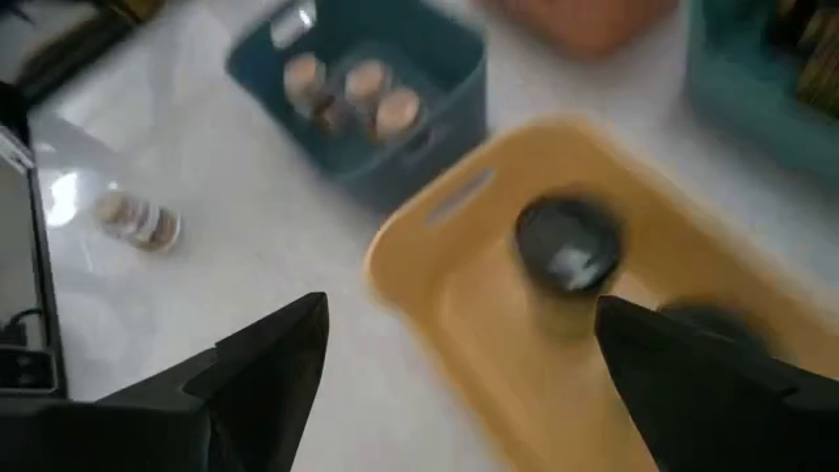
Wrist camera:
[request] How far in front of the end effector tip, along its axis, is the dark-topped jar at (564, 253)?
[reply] 5.7 cm more.
